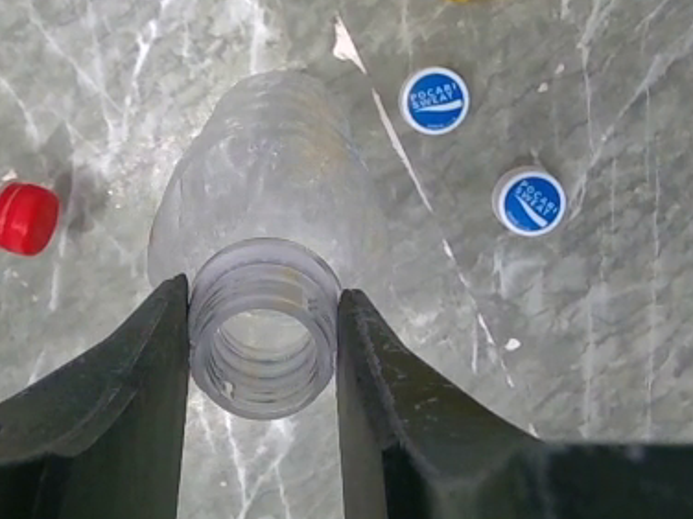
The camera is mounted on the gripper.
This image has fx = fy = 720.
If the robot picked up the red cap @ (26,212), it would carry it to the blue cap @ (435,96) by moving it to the right in the frame.
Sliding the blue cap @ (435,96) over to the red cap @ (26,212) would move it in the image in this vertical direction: down.
